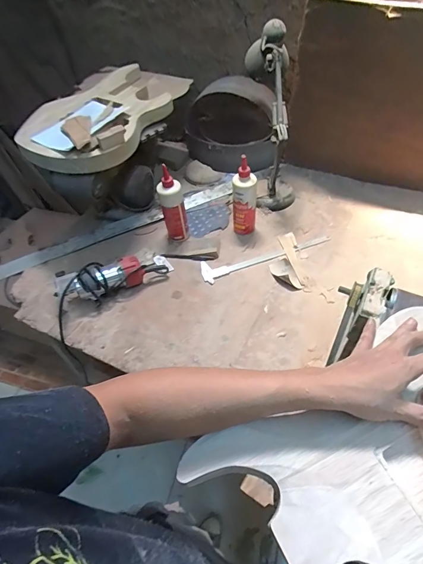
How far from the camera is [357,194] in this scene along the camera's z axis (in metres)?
1.109

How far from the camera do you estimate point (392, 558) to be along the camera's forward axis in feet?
1.064

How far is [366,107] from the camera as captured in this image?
0.975 m

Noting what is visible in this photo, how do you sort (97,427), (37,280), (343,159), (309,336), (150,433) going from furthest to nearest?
(343,159), (37,280), (309,336), (150,433), (97,427)

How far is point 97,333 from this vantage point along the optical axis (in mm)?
850

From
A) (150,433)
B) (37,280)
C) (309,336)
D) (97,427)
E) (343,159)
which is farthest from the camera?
(343,159)

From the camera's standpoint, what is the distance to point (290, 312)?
0.869 m

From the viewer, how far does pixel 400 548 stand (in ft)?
1.081

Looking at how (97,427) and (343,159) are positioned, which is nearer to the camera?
(97,427)

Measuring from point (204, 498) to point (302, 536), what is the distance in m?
0.983

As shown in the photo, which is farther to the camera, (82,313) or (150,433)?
(82,313)

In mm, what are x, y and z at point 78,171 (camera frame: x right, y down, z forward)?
(-305, -254, 791)

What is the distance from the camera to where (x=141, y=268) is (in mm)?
894

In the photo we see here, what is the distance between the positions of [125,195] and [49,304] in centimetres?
39.3

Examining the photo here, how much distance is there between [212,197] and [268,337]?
53.4 cm

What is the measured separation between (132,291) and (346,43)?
829mm

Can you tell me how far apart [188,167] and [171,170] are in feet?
0.206

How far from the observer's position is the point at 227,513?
116.9cm

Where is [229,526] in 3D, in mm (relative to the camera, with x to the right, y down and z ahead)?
(59, 820, 1157)

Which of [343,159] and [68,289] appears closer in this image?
[68,289]

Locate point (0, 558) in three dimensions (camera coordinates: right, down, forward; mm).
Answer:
(-121, 159, 198)

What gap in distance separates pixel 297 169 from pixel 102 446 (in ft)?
3.711

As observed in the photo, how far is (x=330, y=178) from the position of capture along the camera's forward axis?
1.181 m
